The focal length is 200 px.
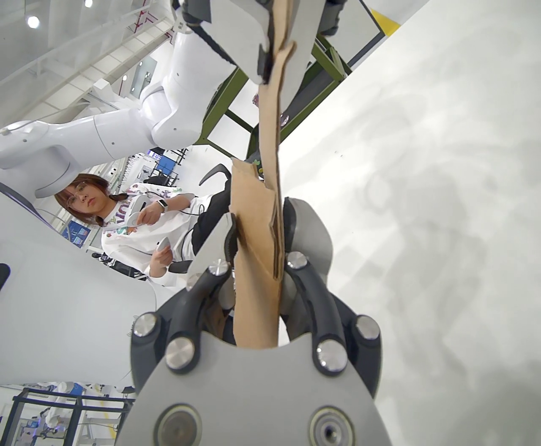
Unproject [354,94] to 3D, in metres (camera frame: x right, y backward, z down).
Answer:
(0.189, -0.413, -0.246)

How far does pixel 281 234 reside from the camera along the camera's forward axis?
9.5 cm

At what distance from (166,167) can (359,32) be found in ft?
14.281

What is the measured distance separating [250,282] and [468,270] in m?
0.214

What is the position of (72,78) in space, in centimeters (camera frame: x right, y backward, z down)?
(-438.4, -424.4, -302.9)

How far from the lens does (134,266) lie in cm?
89.2

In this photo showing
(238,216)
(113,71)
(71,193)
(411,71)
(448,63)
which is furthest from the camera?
(113,71)

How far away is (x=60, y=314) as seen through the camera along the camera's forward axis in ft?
0.904

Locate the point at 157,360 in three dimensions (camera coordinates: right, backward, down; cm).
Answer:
(-3.3, -5.9, 4.6)

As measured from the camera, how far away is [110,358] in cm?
33.8

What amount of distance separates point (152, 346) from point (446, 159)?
0.324 m

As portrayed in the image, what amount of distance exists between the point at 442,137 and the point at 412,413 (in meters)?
0.308

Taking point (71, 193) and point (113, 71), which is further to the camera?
point (113, 71)

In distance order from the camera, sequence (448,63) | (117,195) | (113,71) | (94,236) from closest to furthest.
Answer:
(448,63), (117,195), (94,236), (113,71)

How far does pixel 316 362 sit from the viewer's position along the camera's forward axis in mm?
55

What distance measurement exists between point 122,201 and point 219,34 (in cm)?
106.0

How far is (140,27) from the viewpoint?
4.901 metres

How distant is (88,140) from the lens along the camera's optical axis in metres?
0.370

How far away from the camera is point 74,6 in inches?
133.46

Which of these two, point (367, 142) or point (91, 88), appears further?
point (91, 88)

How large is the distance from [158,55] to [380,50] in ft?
21.321

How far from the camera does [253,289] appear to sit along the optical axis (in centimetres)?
11.7

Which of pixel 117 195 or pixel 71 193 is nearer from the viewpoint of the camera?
pixel 71 193
